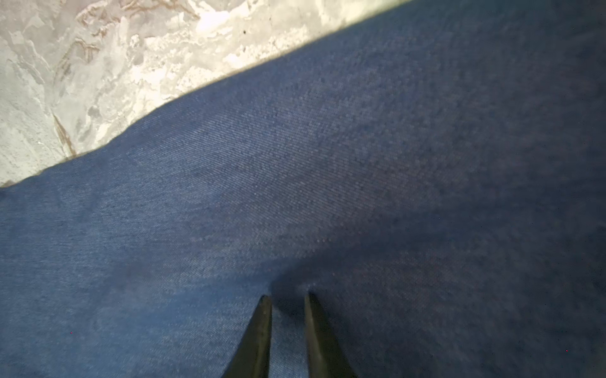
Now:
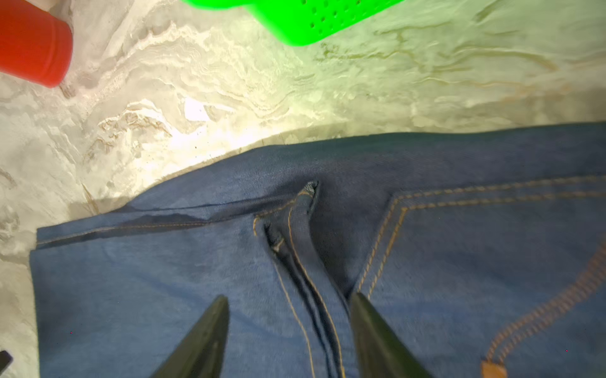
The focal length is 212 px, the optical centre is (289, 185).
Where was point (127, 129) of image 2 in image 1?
[121, 19]
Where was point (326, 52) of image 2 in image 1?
out of view
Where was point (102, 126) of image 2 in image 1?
[83, 19]
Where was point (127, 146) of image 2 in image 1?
[121, 47]
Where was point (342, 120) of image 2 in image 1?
out of view
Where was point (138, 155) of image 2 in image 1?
[139, 59]
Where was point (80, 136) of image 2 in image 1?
[50, 41]
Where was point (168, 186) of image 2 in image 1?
[191, 104]
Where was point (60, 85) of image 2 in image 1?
out of view
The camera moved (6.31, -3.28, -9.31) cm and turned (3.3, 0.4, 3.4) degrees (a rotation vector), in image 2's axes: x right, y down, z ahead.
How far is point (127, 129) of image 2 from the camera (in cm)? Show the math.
Same point in image 1: (121, 19)
Lens distortion: small, but non-square pixels can throw off triangulation
Estimated depth ≈ 24.5 cm
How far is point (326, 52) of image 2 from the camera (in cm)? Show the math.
Same point in image 1: out of view, so can't triangulate
Estimated depth ≈ 16.6 cm
